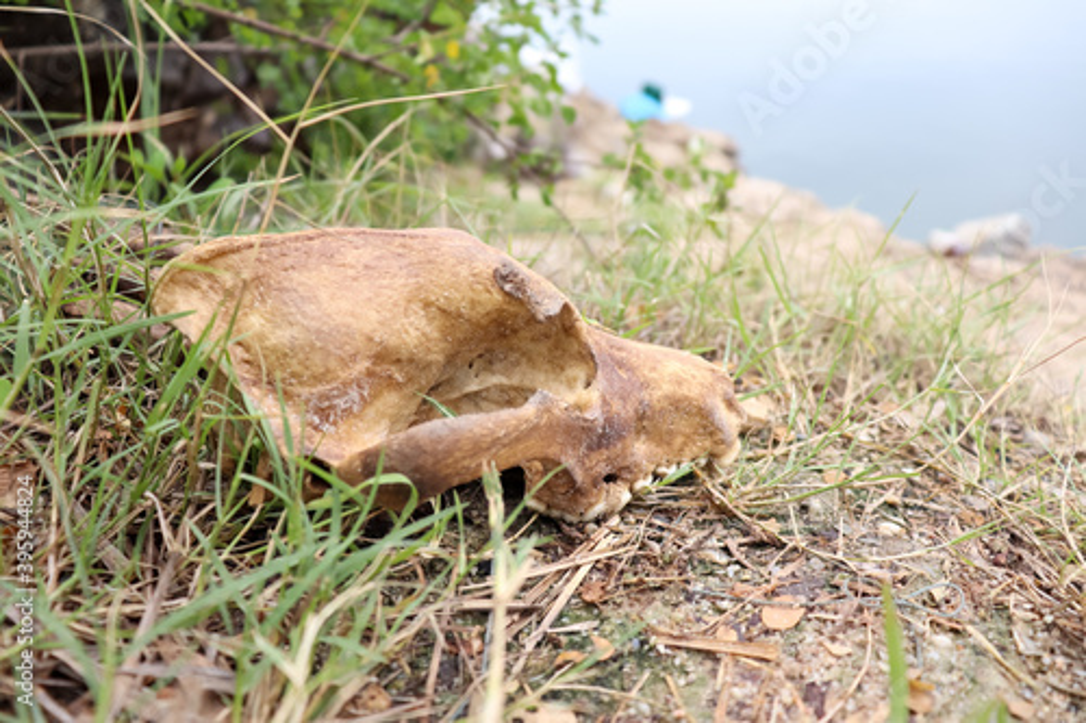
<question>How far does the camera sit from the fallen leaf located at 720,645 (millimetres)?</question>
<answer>I'd estimate 262 millimetres.</answer>
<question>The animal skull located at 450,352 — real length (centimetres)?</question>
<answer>Best guess, 17.5 centimetres.</answer>
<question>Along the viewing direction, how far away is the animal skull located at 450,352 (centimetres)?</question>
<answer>28.5 centimetres or so.</answer>
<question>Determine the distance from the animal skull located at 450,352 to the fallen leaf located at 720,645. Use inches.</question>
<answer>About 4.5 inches.</answer>
